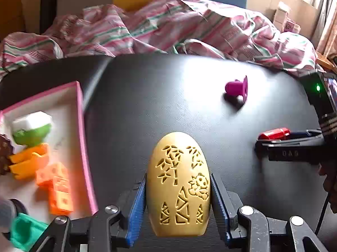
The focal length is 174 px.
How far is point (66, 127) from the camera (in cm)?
23.3
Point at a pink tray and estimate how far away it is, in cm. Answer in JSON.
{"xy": [82, 131], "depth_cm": 19.8}
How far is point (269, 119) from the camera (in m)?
0.313
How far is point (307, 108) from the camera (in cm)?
36.9
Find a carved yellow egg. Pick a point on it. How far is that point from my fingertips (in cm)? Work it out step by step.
Where the fingertips would meet: pixel (177, 176), depth ≈ 13.1 cm
Carved yellow egg: pixel (178, 185), depth ≈ 9.8 cm
Forward = object depth − fingertip depth = 9.8 − 13.1 = -3.3 cm
Right of the fingertips ≈ 0.1 cm
Down from the fingertips ≈ -0.4 cm
Total distance = √(forward² + right² + down²) = √((-3.3)² + 0.1² + (-0.4)²) = 3.3 cm
